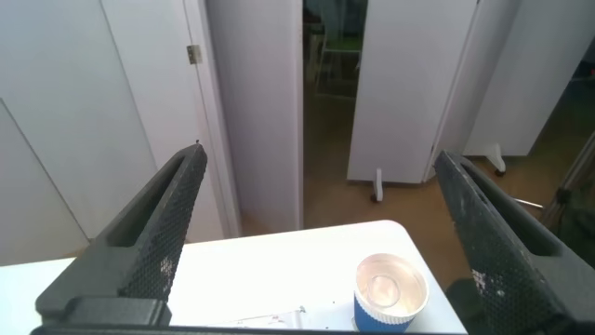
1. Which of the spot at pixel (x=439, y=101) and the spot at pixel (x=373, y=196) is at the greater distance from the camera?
The spot at pixel (x=373, y=196).
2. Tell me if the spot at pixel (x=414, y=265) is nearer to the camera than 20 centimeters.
No.
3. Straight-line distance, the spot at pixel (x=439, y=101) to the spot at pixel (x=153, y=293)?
144.3 centimeters.
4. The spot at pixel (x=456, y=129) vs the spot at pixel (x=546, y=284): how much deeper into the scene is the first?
145.5 centimeters.
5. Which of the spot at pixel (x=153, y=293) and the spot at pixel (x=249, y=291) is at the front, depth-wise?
The spot at pixel (x=153, y=293).
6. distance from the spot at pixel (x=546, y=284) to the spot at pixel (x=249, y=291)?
37.7 centimeters.
